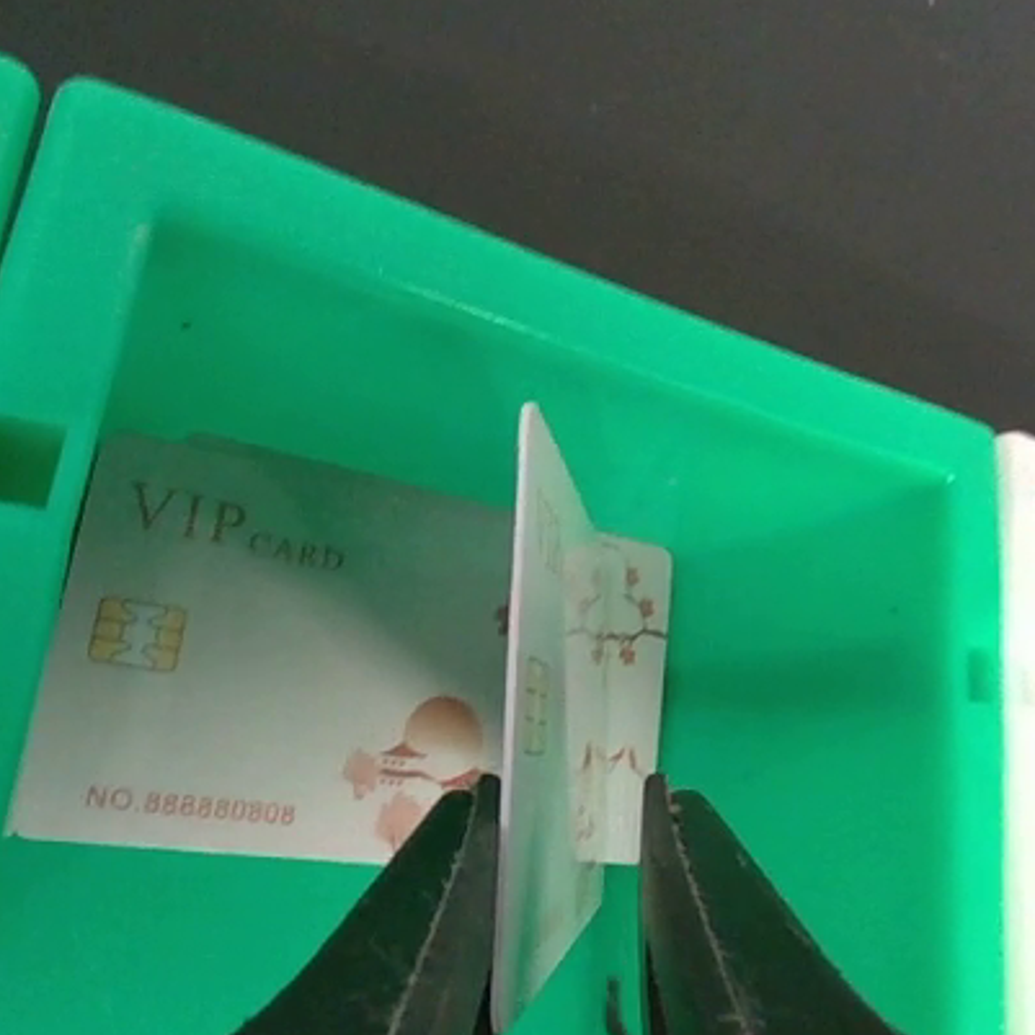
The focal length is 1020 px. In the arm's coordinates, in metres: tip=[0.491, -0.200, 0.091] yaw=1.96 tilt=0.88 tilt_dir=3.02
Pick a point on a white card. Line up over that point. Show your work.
White card: at (540, 736)
Spot straight below the gripper: (543, 839)
Gap right in the picture ≈ -0.002 m
Gap up in the picture ≈ 0.009 m
Picture right, in the arm's axes = (cos(yaw), sin(yaw)) = (cos(1.96), sin(1.96)) = (-0.379, 0.925)
Picture up, in the arm's axes = (-sin(yaw), cos(yaw)) = (-0.925, -0.379)
Move = gap right * picture right + gap up * picture up = -0.002 * (-0.379, 0.925) + 0.009 * (-0.925, -0.379) = (-0.008, -0.005) m
Goal = tip + move = (0.491, -0.200) + (-0.008, -0.005) = (0.483, -0.205) m
Length of the move = sqrt((-0.008)^2 + (-0.005)^2) = 0.009 m
Already lined up (within 0.02 m)? 0.009 < 0.02, so yes
